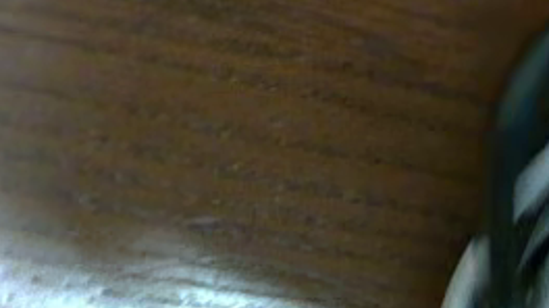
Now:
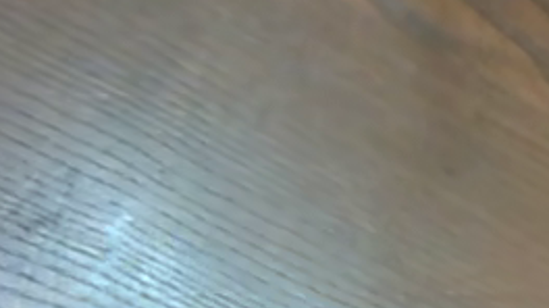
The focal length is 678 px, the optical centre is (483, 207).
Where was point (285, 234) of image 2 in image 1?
out of view
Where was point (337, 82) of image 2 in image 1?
out of view
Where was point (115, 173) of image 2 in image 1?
out of view
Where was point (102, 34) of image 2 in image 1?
out of view
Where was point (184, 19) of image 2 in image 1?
out of view
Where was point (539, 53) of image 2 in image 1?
out of view
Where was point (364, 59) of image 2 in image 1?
out of view
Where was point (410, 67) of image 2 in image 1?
out of view
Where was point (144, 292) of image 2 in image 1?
out of view
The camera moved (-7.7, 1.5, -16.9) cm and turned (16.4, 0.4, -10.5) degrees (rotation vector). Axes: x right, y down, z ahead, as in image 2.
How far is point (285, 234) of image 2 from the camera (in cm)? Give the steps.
In image 1: out of view, so can't triangulate
Depth by eye ≈ 22.6 cm
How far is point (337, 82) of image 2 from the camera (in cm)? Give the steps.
In image 1: out of view, so can't triangulate
Depth by eye ≈ 21.9 cm
